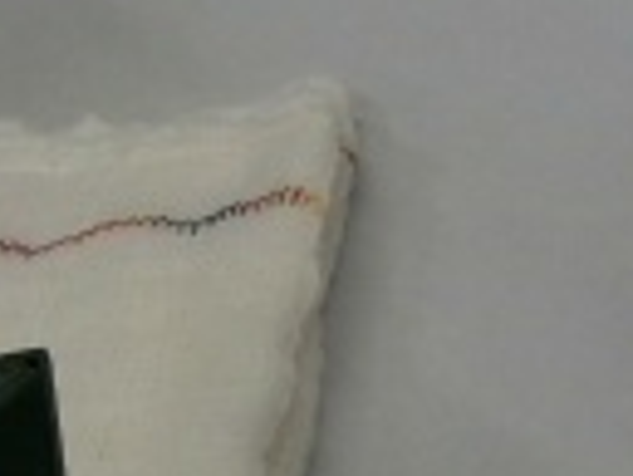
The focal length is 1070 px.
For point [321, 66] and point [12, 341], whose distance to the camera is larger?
point [321, 66]
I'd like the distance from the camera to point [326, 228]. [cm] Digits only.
18.3
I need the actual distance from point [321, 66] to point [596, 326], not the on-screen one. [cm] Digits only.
9.8
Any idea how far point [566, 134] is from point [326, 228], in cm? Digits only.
5.6
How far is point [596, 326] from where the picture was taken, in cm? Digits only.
17.2
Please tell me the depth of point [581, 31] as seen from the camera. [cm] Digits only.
22.9
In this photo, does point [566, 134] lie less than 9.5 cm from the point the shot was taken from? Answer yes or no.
No.
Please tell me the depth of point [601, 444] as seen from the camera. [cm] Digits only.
15.6
